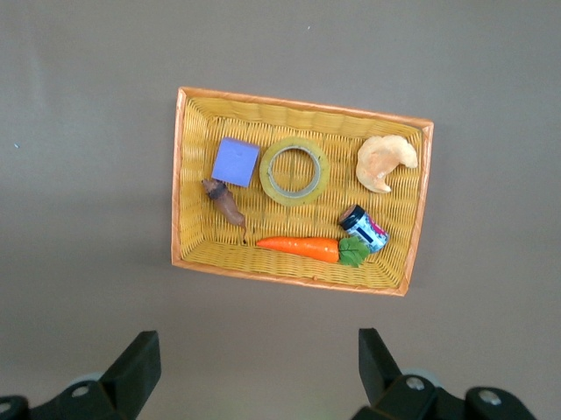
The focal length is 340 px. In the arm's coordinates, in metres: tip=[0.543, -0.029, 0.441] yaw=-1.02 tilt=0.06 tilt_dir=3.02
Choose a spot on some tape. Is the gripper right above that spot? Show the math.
Tape: at (291, 199)
Spot straight below the gripper: (282, 205)
Gap right in the picture ≈ 0.016 m
Gap up in the picture ≈ 0.016 m
Picture right, in the arm's axes = (cos(yaw), sin(yaw)) = (cos(-1.02), sin(-1.02)) = (0.523, -0.852)
Picture up, in the arm's axes = (-sin(yaw), cos(yaw)) = (0.852, 0.523)
Move = gap right × picture right + gap up × picture up = 0.016 × (0.523, -0.852) + 0.016 × (0.852, 0.523) = (0.022, -0.005) m
Target = tip + move = (0.543, -0.029) + (0.022, -0.005) = (0.565, -0.034) m
Length of the move = √(0.022² + (-0.005)²) = 0.023 m
Lined up (within 0.02 m)? 0.023 ≥ 0.02, so no
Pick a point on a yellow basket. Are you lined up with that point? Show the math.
Yellow basket: at (209, 245)
Spot straight below the gripper: (282, 205)
Gap right in the picture ≈ -0.129 m
Gap up in the picture ≈ -0.066 m
Picture right, in the arm's axes = (cos(yaw), sin(yaw)) = (cos(-1.02), sin(-1.02)) = (0.523, -0.852)
Picture up, in the arm's axes = (-sin(yaw), cos(yaw)) = (0.852, 0.523)
Move = gap right × picture right + gap up × picture up = -0.129 × (0.523, -0.852) + (-0.066) × (0.852, 0.523) = (-0.124, 0.075) m
Target = tip + move = (0.543, -0.029) + (-0.124, 0.075) = (0.419, 0.046) m
Length of the move = √((-0.124)² + 0.075²) = 0.145 m
Lined up (within 0.02 m)? 0.145 ≥ 0.02, so no
